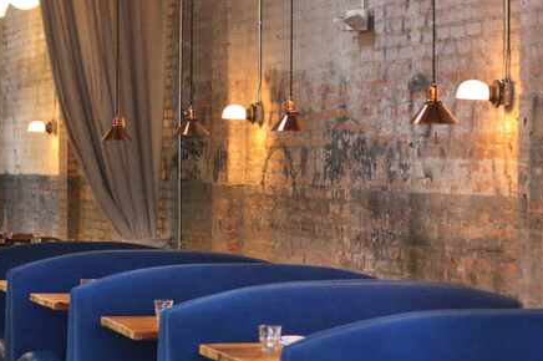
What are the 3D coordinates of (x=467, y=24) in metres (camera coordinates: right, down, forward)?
(1.18, -0.94, 9.69)

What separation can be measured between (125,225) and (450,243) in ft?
11.6

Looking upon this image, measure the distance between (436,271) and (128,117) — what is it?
348 cm

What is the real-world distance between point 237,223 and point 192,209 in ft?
3.32

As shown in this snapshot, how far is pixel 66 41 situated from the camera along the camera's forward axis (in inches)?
481

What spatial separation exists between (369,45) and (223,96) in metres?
2.81

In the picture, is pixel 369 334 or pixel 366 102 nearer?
pixel 369 334

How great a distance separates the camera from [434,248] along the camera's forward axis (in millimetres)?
9999

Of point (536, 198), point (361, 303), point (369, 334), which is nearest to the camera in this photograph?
point (369, 334)

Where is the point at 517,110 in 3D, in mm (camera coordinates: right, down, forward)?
(1385, -396, 9097)

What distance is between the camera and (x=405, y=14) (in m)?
10.5

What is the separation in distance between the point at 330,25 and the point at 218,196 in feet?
8.24

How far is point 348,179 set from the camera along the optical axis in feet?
36.9

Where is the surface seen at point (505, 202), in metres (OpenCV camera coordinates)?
(1.34, 0.13, 9.23)

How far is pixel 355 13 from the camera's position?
36.0ft

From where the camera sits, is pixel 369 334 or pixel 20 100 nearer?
pixel 369 334

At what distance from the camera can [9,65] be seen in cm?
2017

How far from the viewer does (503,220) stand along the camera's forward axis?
9242mm

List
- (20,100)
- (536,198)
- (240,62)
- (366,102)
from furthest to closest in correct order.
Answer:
1. (20,100)
2. (240,62)
3. (366,102)
4. (536,198)

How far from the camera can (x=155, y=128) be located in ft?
41.2

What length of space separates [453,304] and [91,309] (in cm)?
202

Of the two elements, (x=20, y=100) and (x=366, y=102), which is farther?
(x=20, y=100)

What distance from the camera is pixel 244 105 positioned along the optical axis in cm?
1320
